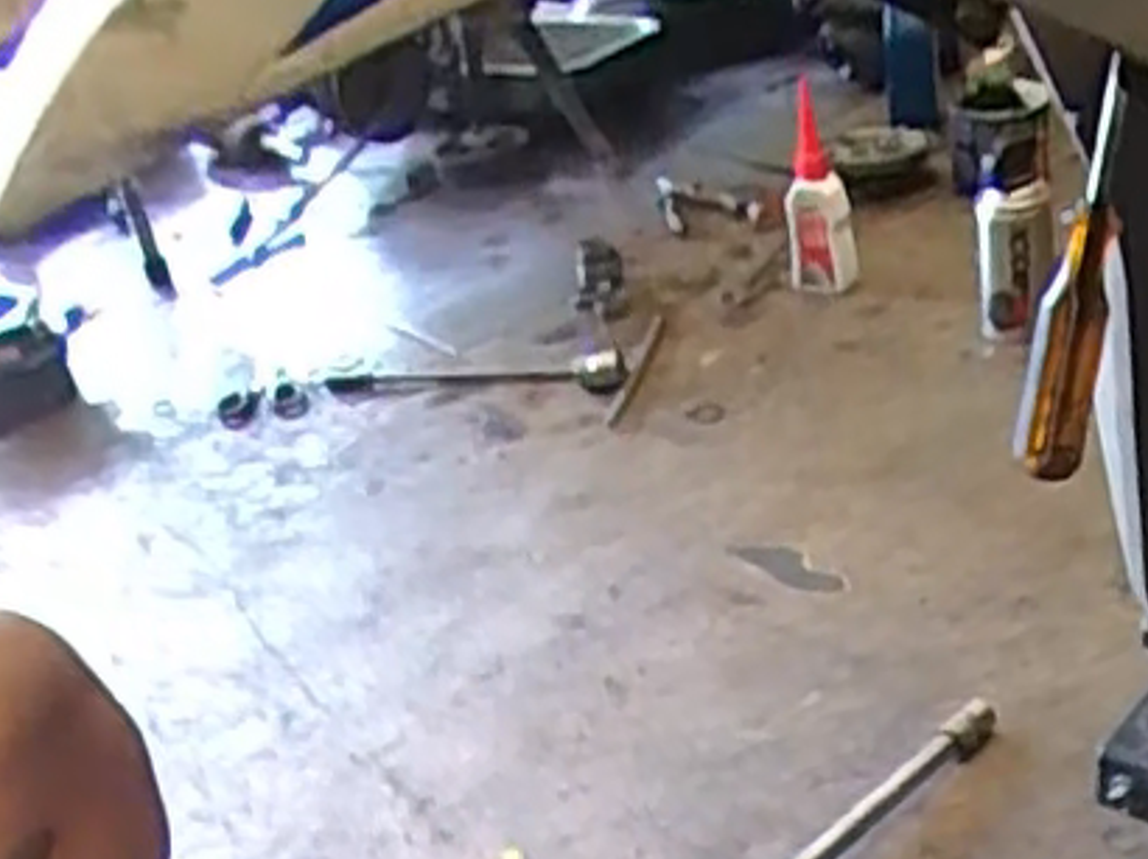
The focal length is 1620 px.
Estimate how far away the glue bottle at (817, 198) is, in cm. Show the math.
Opposite edges: (803, 76), (822, 295)
True size ≈ 19.1 cm
Apparent size = √((822 − 803)² + (295 − 76)²) = 220 px
Depth = focal length × true size ÷ apparent size = 1620 × 19.1 ÷ 220 = 140.6 cm
